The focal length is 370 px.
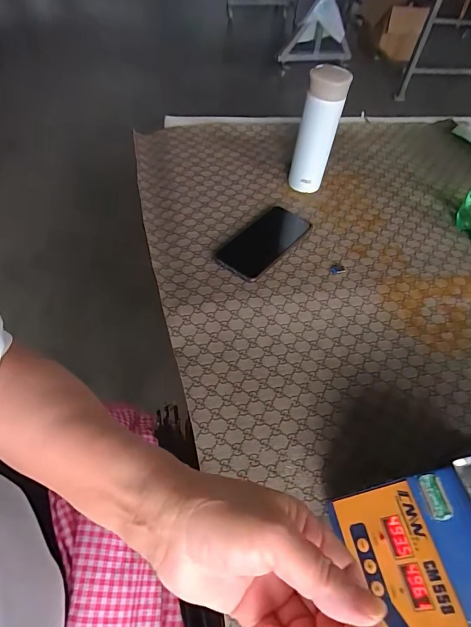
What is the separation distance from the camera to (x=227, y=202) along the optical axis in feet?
1.907

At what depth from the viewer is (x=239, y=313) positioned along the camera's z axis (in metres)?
0.469

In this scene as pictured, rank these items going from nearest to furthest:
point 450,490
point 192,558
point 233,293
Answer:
point 192,558, point 450,490, point 233,293

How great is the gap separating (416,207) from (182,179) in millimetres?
390

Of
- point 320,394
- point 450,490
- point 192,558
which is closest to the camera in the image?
point 192,558

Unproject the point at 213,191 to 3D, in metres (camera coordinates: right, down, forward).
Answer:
(-0.034, -0.193, 0.592)

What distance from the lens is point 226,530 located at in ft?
0.555

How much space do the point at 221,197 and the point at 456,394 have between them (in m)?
0.423

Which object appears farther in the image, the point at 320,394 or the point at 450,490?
the point at 320,394

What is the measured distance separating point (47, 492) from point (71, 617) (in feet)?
0.346

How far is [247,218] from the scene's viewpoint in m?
0.565

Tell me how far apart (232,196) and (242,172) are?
2.41 inches

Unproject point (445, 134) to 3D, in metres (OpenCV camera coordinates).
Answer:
(0.423, -0.361, 0.758)

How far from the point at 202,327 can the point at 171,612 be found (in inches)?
11.46

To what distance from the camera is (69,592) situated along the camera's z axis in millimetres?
314

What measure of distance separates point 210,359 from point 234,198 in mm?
281

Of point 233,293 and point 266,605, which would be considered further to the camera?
point 233,293

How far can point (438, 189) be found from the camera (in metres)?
0.660

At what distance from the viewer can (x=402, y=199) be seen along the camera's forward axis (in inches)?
24.97

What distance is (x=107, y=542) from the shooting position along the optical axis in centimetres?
34.1

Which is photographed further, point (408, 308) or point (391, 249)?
point (391, 249)

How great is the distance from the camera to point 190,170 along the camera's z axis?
61.6cm

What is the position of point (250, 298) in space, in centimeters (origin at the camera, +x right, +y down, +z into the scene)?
(1.9, -2.0, 48.1)
